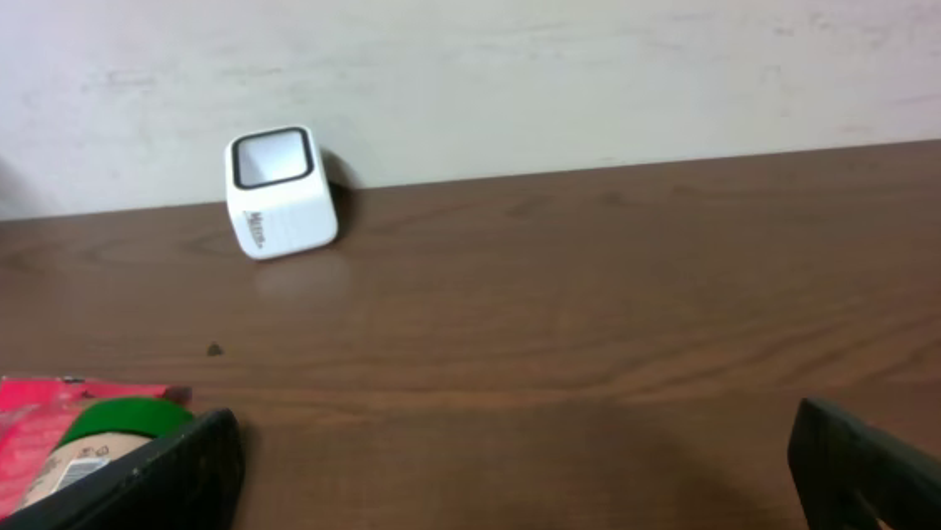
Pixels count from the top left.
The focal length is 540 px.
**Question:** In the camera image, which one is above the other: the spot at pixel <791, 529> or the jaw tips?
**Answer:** the jaw tips

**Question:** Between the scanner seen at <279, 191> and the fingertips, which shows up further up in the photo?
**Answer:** the scanner seen at <279, 191>

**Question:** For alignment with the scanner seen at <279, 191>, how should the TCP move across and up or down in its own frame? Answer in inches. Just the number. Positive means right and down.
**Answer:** (-7.9, 2.9)

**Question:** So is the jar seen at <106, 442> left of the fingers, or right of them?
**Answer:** left

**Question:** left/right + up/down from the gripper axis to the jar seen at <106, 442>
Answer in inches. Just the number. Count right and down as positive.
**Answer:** (-6.9, 3.9)

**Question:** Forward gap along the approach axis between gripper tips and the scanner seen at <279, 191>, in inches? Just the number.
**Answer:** 14.9

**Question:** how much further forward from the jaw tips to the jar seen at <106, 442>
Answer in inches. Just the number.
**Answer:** 4.2

